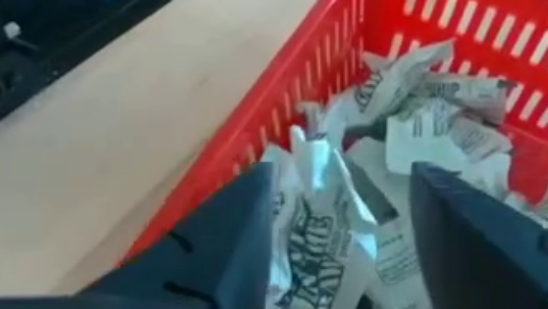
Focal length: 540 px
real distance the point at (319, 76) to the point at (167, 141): 6.4 cm
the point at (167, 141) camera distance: 20.4 cm
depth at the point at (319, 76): 17.7 cm
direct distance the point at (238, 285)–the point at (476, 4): 15.0 cm
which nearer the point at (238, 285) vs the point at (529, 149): the point at (238, 285)
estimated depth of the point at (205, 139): 20.4 cm
